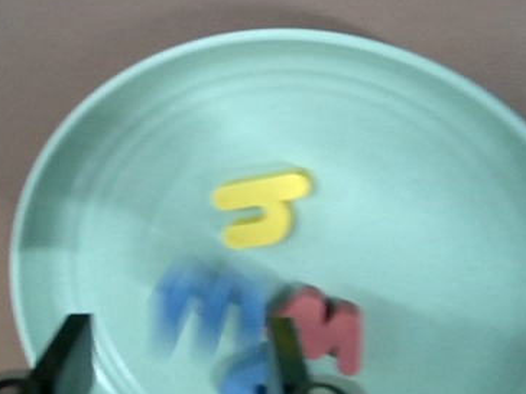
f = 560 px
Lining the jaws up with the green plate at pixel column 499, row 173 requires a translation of 9.7 cm to the right and 5.4 cm up.
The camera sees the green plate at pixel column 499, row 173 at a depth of 17.0 cm.
